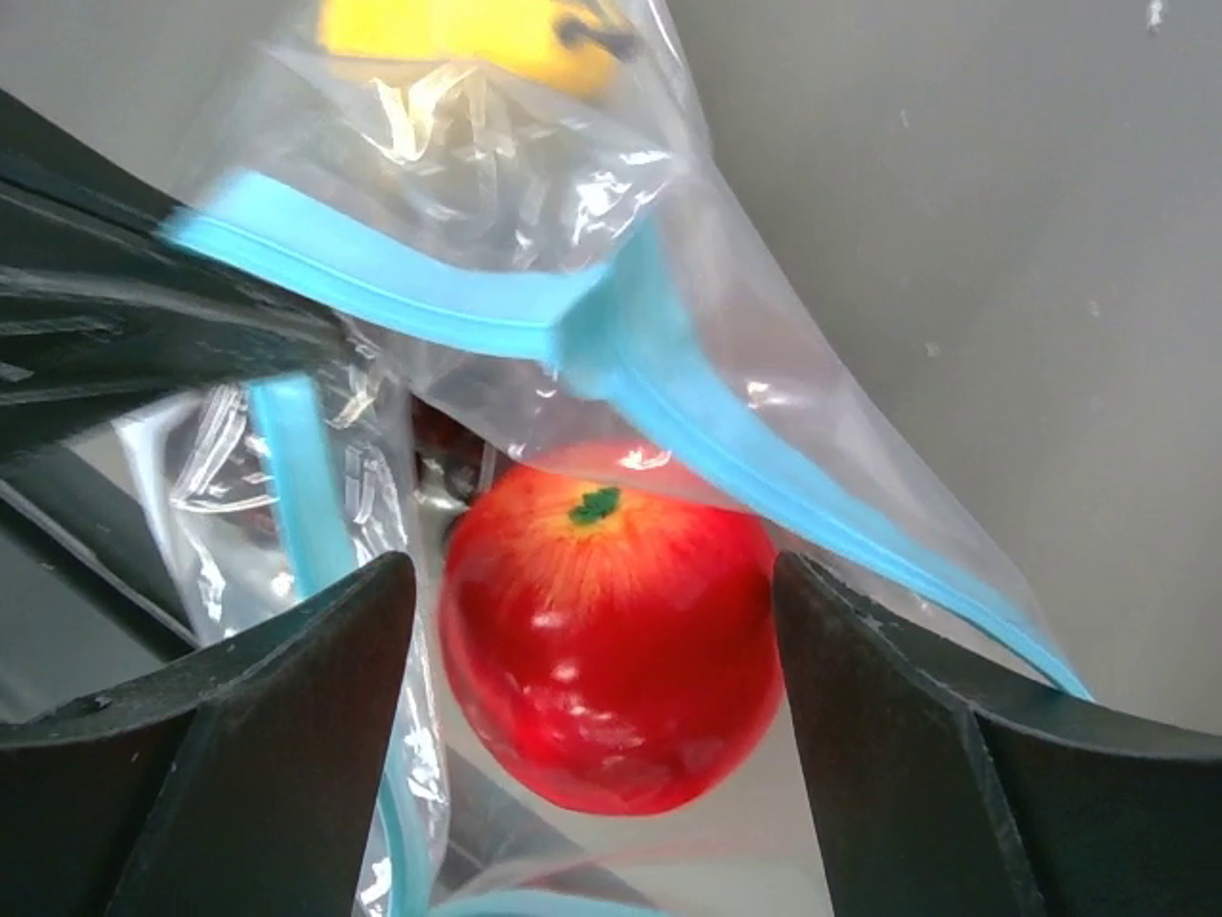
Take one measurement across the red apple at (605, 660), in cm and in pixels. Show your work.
Actual size ≈ 6.4 cm
Edge pixels: (575, 808), (641, 492)
Size in the image = √((641 - 575)² + (808 - 492)²) = 323 px
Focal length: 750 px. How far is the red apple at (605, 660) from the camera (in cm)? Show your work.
Distance from the camera = focal length × actual size / size in the image = 750 × 6.4 / 323 = 14.9 cm
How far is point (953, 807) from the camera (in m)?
0.074
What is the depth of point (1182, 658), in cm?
21.6
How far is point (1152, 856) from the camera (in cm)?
5.2
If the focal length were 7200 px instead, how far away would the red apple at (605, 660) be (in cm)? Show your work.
Distance from the camera = focal length × actual size / size in the image = 7200 × 6.4 / 323 = 142.7 cm
